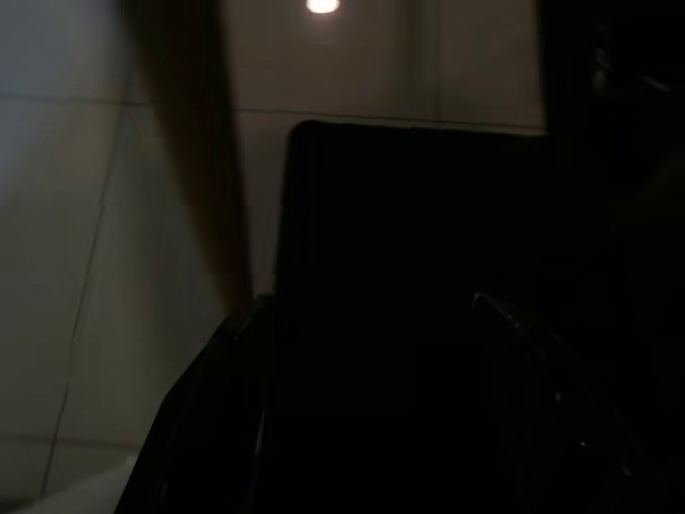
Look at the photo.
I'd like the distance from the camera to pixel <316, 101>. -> 84 cm
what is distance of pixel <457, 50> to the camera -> 87 cm
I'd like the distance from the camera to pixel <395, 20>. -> 89 cm
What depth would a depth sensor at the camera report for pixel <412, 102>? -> 83 cm
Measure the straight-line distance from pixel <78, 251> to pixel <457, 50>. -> 82 cm
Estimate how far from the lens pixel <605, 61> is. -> 80 cm
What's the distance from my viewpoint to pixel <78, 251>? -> 75 cm
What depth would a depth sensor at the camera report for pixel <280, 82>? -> 85 cm
